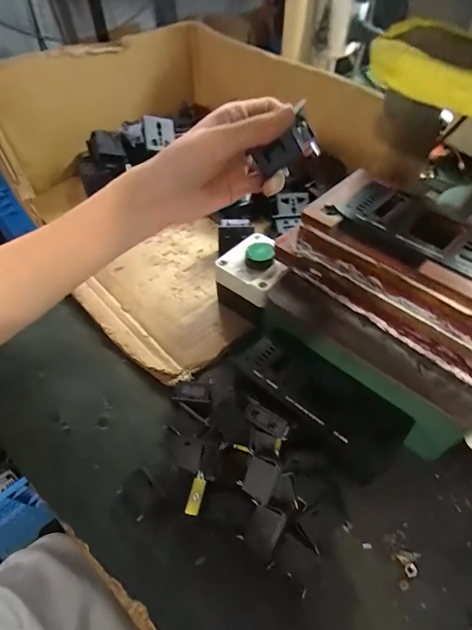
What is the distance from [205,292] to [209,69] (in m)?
0.389

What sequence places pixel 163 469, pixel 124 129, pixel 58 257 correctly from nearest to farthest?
pixel 163 469 < pixel 58 257 < pixel 124 129

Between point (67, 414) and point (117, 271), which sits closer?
point (67, 414)

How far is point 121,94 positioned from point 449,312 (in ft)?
1.791

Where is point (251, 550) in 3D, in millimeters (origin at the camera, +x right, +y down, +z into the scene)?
(11, 178, 241)

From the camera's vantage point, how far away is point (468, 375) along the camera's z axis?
0.868 feet

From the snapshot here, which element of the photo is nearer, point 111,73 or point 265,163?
point 265,163

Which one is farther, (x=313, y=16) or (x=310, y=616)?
(x=313, y=16)

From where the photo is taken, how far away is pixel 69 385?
1.108 ft

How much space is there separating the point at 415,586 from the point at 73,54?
2.172ft

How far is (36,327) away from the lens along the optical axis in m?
0.383

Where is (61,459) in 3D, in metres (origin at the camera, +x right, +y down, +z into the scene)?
(-0.152, 0.130, 0.291)

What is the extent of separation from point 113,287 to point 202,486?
25.2 cm

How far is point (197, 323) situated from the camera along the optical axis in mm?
386

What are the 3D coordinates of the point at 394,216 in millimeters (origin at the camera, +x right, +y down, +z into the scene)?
(126, -70, 314)

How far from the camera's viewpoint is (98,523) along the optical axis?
10.26 inches

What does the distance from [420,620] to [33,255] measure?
396 mm

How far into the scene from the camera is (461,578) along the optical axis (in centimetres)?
23.1

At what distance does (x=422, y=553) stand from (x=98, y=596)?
297 mm

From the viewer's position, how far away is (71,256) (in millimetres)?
314

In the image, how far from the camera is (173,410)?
31.4cm

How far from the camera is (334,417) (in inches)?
11.20

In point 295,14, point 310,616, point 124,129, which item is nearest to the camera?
point 310,616
